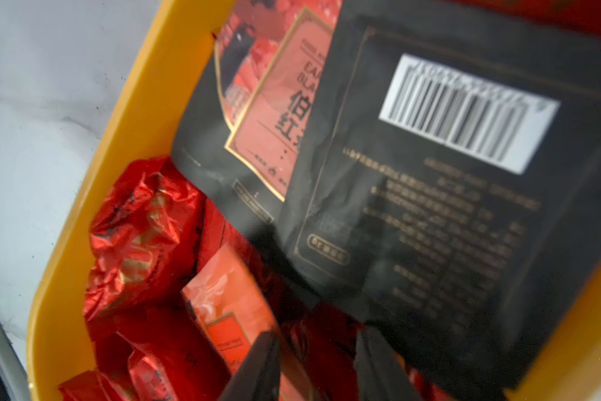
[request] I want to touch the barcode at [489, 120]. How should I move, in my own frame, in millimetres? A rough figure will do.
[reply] right: 40 mm, then up: 69 mm, then forward: 5 mm
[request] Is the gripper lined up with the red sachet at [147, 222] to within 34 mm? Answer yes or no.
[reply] no
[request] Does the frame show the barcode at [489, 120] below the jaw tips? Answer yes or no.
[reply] no
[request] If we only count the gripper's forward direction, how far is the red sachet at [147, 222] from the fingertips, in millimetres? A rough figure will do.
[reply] around 46 mm
